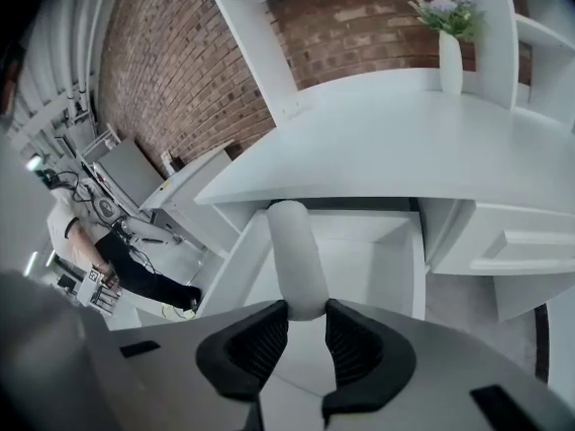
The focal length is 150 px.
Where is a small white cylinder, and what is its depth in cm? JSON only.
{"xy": [293, 256], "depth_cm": 10.7}
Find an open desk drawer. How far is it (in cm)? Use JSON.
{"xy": [378, 272], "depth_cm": 25.0}
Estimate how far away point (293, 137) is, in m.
0.301
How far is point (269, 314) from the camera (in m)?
0.083
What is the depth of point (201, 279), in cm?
123.8
